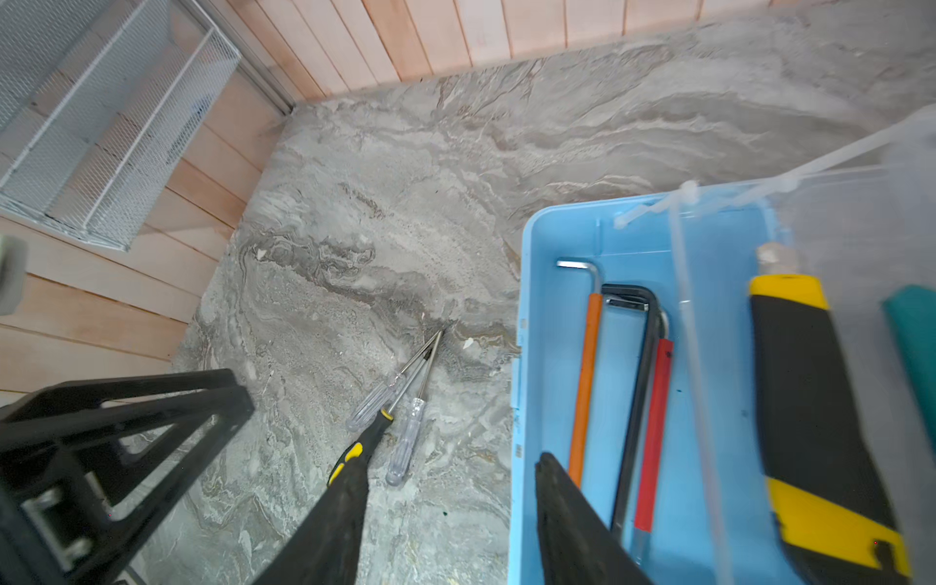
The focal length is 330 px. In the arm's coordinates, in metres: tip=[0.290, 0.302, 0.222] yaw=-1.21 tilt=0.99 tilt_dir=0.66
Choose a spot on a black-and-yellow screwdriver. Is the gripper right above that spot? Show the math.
Black-and-yellow screwdriver: pixel (362, 447)
Going straight down, the gripper lands at: (547, 463)
Gap right in the picture ≈ -0.166 m
Gap up in the picture ≈ 0.013 m
Picture right, in the arm's axes = (cos(yaw), sin(yaw)) = (cos(-1.21), sin(-1.21)) = (0.353, -0.936)
Picture up, in the arm's axes = (-sin(yaw), cos(yaw)) = (0.936, 0.353)
Move = gap right × picture right + gap up × picture up = -0.166 × (0.353, -0.936) + 0.013 × (0.936, 0.353) = (-0.046, 0.160) m
Goal = tip + move = (0.290, 0.302) + (-0.046, 0.160) = (0.244, 0.462) m
Length of the move = √((-0.046)² + 0.160²) = 0.166 m
Lined up (within 0.02 m)? 0.166 ≥ 0.02, so no
